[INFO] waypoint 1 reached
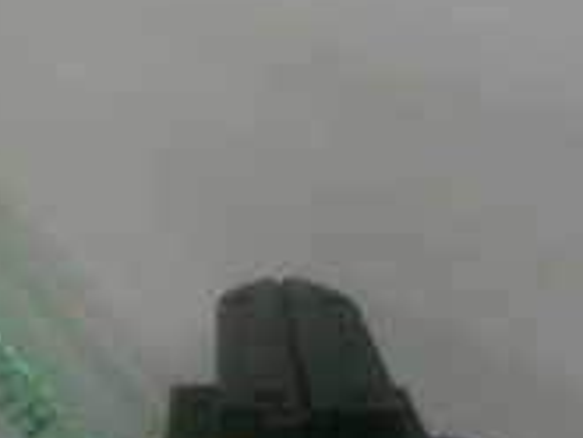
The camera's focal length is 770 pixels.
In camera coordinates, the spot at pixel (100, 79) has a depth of 5.6 inches.
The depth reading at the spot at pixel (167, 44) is 5.8 inches.
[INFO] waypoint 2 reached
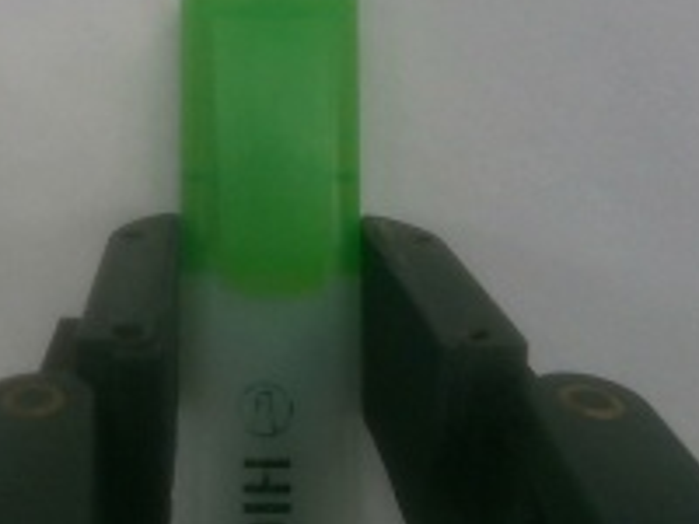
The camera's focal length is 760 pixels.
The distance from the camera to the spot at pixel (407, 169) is 4.5 inches.
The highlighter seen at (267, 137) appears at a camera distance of 3.1 inches.
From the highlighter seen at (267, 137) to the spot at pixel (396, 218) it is 1.5 inches.
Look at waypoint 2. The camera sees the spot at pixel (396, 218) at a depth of 4.5 inches.
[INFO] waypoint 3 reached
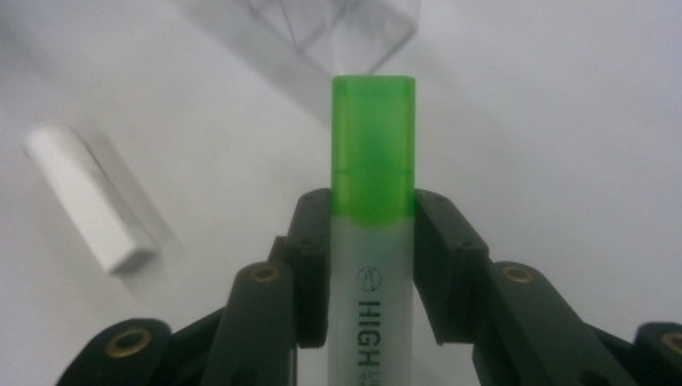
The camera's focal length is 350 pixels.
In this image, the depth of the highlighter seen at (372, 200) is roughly 3.2 inches.
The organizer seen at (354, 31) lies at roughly 8.1 inches from the camera.
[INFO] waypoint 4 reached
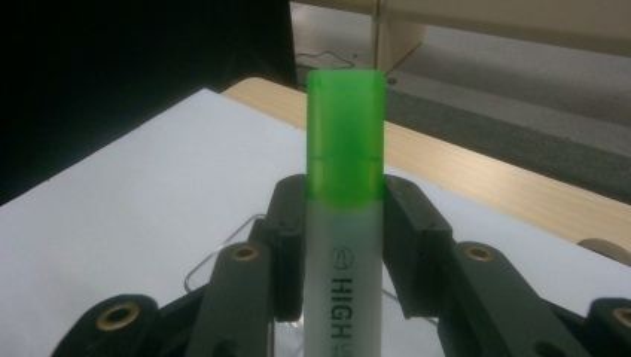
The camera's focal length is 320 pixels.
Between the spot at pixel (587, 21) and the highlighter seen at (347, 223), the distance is 62.7 inches.
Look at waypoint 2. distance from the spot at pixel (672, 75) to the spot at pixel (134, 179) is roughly 3.2 inches
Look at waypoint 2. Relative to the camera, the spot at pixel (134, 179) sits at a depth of 4.3 inches.
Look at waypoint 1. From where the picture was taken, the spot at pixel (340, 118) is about 5.6 inches away.
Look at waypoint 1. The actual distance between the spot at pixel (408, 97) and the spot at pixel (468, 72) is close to 0.5 inches.
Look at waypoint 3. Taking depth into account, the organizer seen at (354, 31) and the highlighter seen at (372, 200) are 6.2 inches apart.
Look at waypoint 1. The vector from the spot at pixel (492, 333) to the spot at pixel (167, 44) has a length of 3.1 inches.
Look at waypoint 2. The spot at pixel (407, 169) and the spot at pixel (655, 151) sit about 1.4 inches from each other.
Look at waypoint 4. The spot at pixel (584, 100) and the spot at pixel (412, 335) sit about 74.5 inches from each other.
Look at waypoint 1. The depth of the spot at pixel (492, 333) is 4.9 inches.
